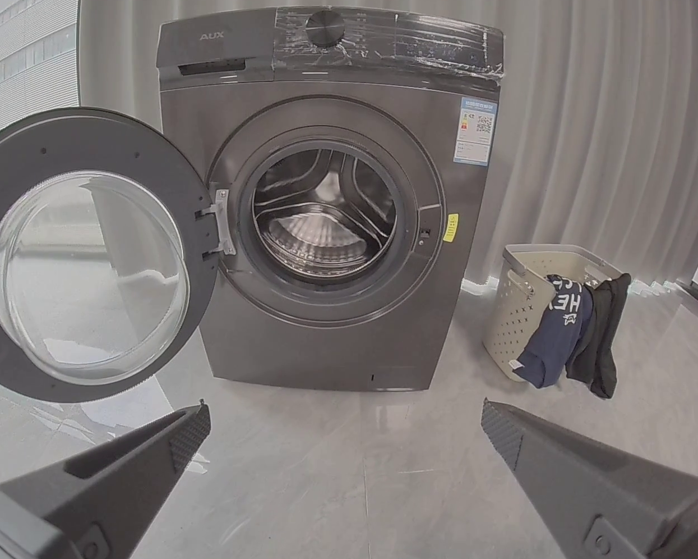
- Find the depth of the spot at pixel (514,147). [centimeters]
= 94.3
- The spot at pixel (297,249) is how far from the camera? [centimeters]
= 63.4
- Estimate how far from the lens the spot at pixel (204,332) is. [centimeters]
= 66.0
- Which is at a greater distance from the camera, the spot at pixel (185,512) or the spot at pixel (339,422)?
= spot at pixel (339,422)
